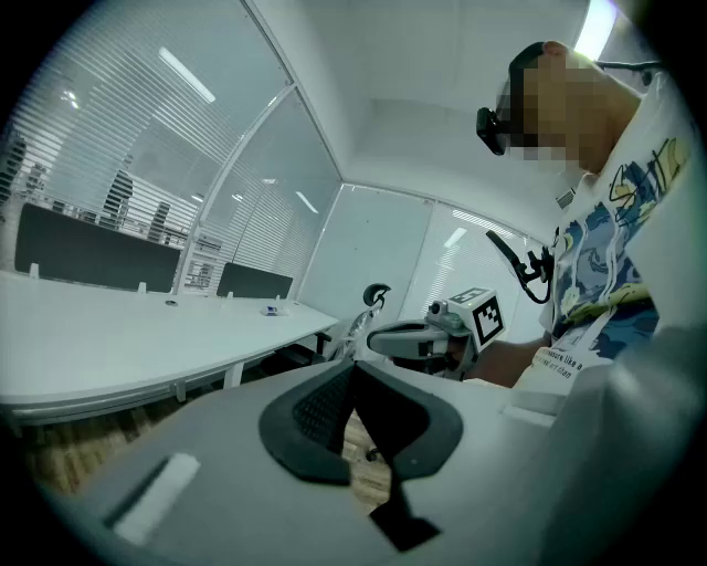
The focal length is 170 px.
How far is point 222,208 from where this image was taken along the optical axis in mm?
780

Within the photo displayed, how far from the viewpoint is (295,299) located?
5.916 ft

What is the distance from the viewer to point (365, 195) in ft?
5.886

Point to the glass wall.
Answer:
(112, 145)

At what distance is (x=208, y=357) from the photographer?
0.422m

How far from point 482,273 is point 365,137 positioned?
2.239 m

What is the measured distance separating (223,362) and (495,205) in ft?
8.457

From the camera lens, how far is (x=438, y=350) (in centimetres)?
20.2

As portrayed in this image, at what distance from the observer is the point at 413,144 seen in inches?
67.98

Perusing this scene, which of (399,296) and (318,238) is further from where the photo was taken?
(318,238)

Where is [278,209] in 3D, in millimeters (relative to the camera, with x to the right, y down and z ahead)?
(-582, -555, 1193)

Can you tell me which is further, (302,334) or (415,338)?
(302,334)

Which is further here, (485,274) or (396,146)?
(396,146)

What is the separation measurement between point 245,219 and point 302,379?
1200 mm

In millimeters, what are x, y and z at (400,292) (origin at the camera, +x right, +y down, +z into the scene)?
(467, 123, 1604)

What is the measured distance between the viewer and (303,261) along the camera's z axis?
5.704ft

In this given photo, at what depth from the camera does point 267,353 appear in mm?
683

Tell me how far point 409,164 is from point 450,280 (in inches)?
56.53
